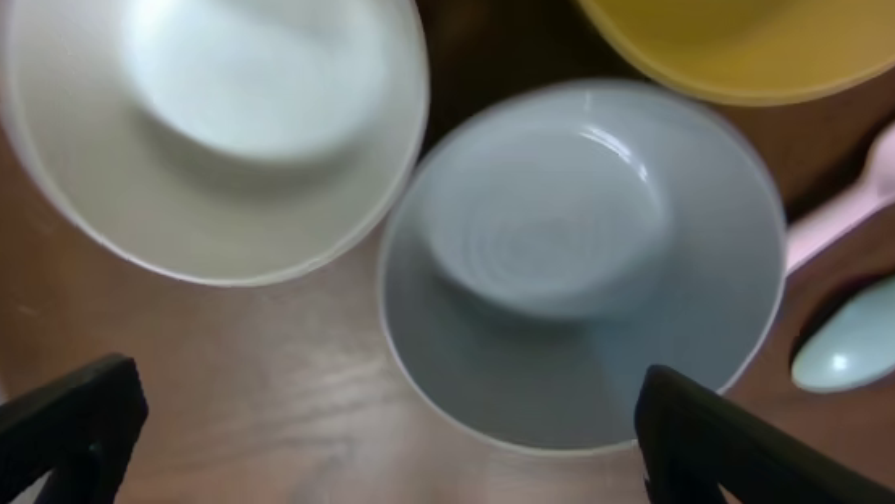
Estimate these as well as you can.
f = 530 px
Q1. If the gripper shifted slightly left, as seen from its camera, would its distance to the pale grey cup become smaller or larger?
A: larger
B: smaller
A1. A: larger

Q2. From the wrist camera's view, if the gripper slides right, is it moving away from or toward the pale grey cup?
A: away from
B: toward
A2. B: toward

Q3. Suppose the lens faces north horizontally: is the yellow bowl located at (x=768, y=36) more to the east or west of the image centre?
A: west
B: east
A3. B: east

